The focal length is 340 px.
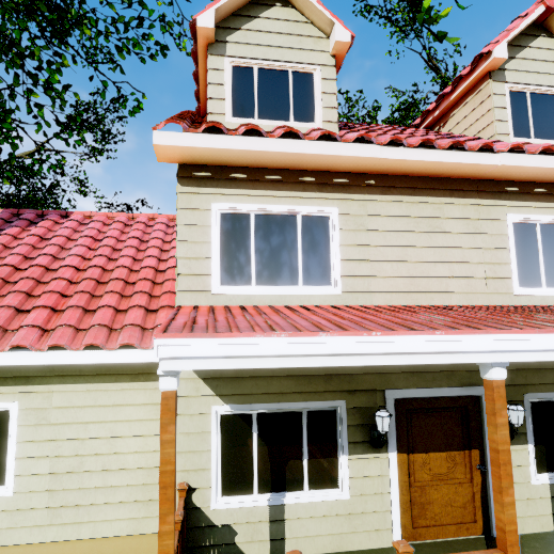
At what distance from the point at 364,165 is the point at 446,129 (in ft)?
11.0

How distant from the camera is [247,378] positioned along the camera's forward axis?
4.88 meters

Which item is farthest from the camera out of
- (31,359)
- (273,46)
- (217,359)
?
(273,46)

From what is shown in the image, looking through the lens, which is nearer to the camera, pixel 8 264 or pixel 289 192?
pixel 289 192

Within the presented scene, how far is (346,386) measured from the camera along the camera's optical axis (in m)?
5.13

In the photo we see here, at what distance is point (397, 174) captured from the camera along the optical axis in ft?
19.4

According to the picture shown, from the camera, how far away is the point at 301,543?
4.61 meters

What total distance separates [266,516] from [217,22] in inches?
299

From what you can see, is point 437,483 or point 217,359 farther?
point 437,483

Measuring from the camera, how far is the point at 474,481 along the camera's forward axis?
5.30 m

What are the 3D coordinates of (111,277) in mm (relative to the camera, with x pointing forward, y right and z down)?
(6305, -3148, 15)

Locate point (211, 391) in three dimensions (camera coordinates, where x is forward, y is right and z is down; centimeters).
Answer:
(474, -94, 165)

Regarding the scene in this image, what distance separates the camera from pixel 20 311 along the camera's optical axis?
536 cm

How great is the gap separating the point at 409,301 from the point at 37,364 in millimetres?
5743

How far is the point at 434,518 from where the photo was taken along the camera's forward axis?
5107 millimetres

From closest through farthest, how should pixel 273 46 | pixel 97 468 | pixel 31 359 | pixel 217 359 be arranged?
1. pixel 217 359
2. pixel 31 359
3. pixel 97 468
4. pixel 273 46

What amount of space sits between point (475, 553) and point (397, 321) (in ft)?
7.72

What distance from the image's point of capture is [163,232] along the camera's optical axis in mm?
8109

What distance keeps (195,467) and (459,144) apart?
6332 mm

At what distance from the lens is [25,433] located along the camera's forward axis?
494 centimetres

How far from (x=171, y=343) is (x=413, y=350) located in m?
2.23

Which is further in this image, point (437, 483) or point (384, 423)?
point (437, 483)

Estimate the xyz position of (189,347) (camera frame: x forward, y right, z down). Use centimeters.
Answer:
(287, -76, 62)
